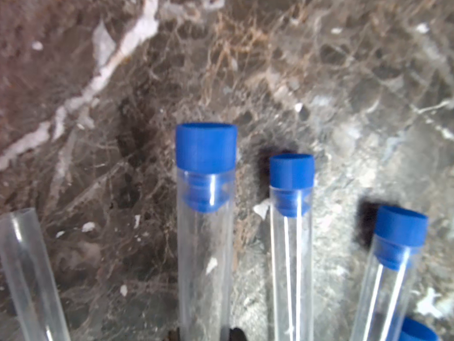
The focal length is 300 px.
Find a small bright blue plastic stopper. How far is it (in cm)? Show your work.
Position in the image: (402, 224)
Opposite edges: (393, 268), (405, 209)
Span in the image = sqrt((405 - 393)**2 + (268 - 209)**2) = 60 px
Actual span ~ 2.1 cm
Distance from the camera = focal length * actual span / span in the image = 300 * 2.1 / 60 = 10.5 cm
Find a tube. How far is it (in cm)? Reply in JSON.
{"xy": [16, 230], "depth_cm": 11.9}
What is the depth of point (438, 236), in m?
0.12
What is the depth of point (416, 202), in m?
0.12
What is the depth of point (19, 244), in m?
0.12
